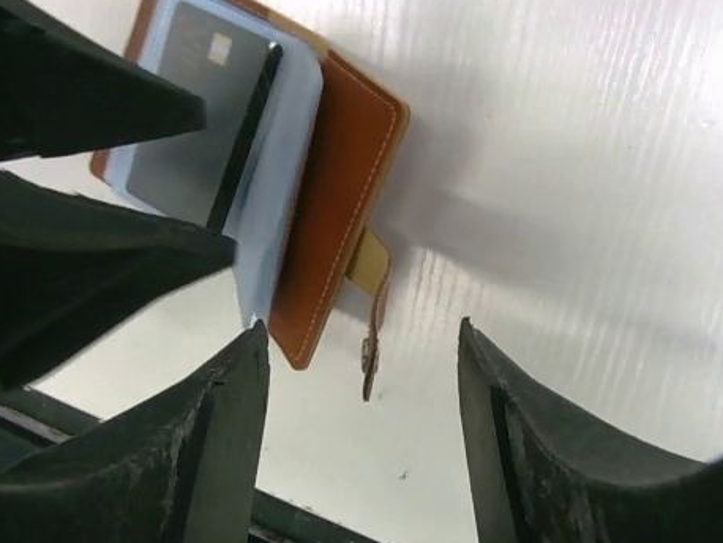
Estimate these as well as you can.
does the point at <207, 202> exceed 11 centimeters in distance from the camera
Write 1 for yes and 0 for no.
1
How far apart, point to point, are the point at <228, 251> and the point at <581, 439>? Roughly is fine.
~15 centimeters
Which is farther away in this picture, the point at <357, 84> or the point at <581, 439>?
the point at <357, 84>
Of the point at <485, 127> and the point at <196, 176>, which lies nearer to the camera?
the point at <485, 127>
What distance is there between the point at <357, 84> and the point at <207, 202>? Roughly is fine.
~9 centimeters
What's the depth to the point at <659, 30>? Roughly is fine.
~19 centimeters
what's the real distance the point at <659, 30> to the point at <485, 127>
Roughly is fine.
~6 centimeters
